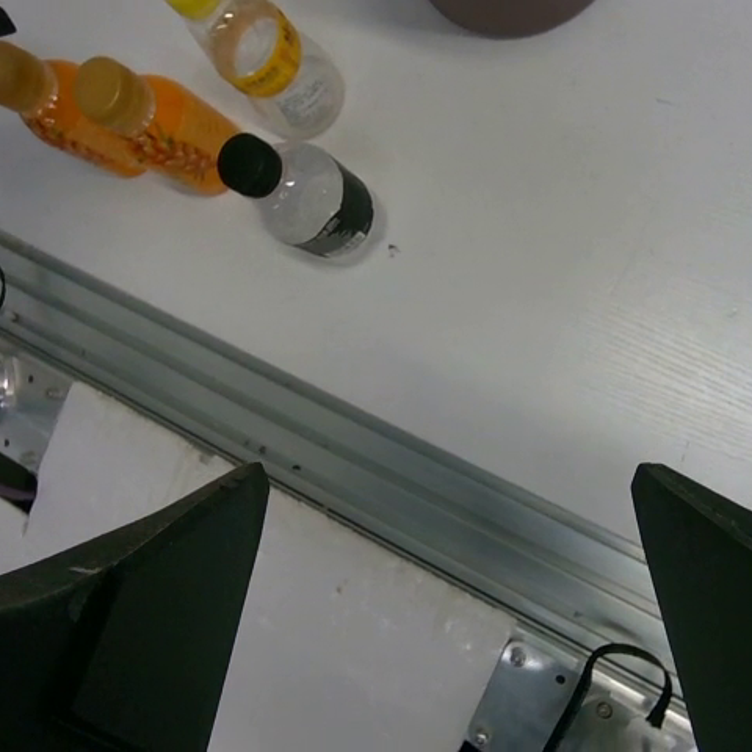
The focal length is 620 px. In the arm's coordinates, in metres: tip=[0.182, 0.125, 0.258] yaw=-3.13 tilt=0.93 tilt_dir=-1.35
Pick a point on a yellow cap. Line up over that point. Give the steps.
Yellow cap: at (11, 77)
Going straight down, the gripper lands at: (563, 438)
Error right in the picture ≈ -0.335 m
Error up in the picture ≈ 0.236 m
Picture right, in the arm's axes = (cos(yaw), sin(yaw)) = (cos(-3.13), sin(-3.13)) = (-1.000, -0.012)
Picture up, in the arm's axes = (-sin(yaw), cos(yaw)) = (0.012, -1.000)
Move = error right × picture right + error up × picture up = -0.335 × (-1.000, -0.012) + 0.236 × (0.012, -1.000) = (0.338, -0.232) m
Goal = tip + move = (0.182, 0.125) + (0.338, -0.232) = (0.520, -0.107) m
Length of the move = √(0.338² + (-0.232)²) = 0.410 m
Already lined up (within 0.02 m)? 0.410 ≥ 0.02, so no
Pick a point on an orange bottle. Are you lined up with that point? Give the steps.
Orange bottle: at (174, 132)
Going straight down, the gripper lands at: (563, 438)
Error right in the picture ≈ -0.245 m
Error up in the picture ≈ 0.207 m
Picture right, in the arm's axes = (cos(yaw), sin(yaw)) = (cos(-3.13), sin(-3.13)) = (-1.000, -0.012)
Picture up, in the arm's axes = (-sin(yaw), cos(yaw)) = (0.012, -1.000)
Move = error right × picture right + error up × picture up = -0.245 × (-1.000, -0.012) + 0.207 × (0.012, -1.000) = (0.247, -0.204) m
Goal = tip + move = (0.182, 0.125) + (0.247, -0.204) = (0.429, -0.079) m
Length of the move = √(0.247² + (-0.204)²) = 0.320 m
Lined up (within 0.02 m)? 0.320 ≥ 0.02, so no
